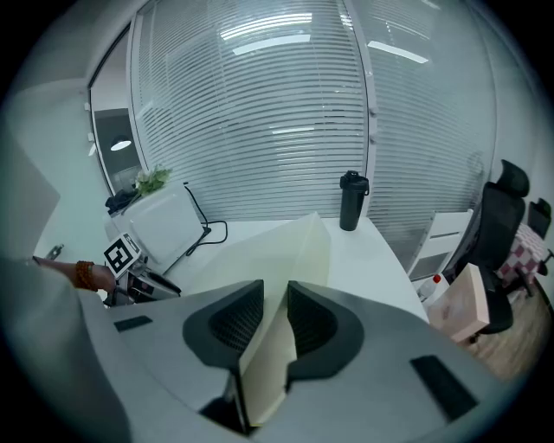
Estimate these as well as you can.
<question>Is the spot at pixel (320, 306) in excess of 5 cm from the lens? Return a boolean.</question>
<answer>true</answer>
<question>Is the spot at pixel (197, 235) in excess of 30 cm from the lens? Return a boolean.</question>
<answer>true</answer>
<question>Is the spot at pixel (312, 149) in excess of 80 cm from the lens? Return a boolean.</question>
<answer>false</answer>
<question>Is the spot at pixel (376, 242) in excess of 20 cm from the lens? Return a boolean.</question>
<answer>true</answer>
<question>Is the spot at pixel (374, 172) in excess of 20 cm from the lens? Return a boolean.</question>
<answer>true</answer>
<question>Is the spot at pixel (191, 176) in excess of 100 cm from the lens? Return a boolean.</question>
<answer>false</answer>
